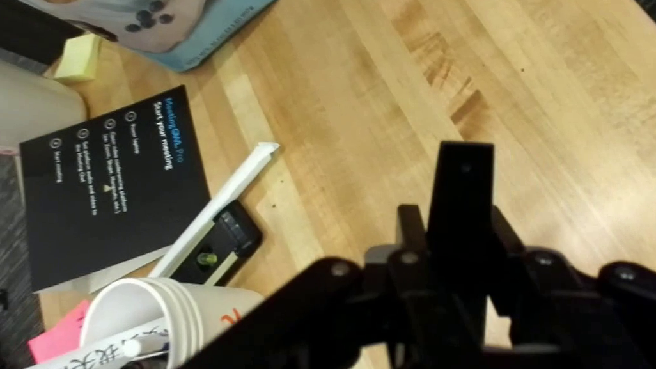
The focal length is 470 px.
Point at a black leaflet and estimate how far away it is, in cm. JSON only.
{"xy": [117, 192], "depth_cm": 43.3}
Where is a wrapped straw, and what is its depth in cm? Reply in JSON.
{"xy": [219, 202], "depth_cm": 39.1}
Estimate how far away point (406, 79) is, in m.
0.353
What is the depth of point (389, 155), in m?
0.349
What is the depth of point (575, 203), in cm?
28.6
